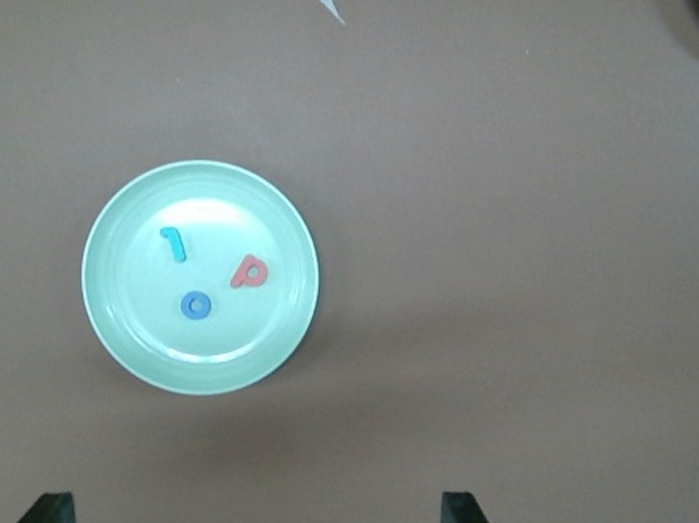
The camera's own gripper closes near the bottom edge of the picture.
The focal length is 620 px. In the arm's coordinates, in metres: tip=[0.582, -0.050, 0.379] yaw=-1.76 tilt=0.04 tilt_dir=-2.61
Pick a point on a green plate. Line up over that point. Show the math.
Green plate: pixel (136, 333)
Spot straight below the gripper: (275, 292)
Gap right in the image ≈ -0.120 m
Gap up in the image ≈ -0.031 m
Image right, in the arm's axes = (cos(yaw), sin(yaw)) = (cos(-1.76), sin(-1.76)) = (-0.188, -0.982)
Image up, in the arm's axes = (-sin(yaw), cos(yaw)) = (0.982, -0.188)
Move = gap right × image right + gap up × image up = -0.120 × (-0.188, -0.982) + (-0.031) × (0.982, -0.188) = (-0.008, 0.124) m
New position = tip + move = (0.582, -0.050) + (-0.008, 0.124) = (0.574, 0.074) m
Distance to move = √((-0.008)² + 0.124²) = 0.124 m
Lined up already (within 0.02 m)? 0.124 ≥ 0.02, so no
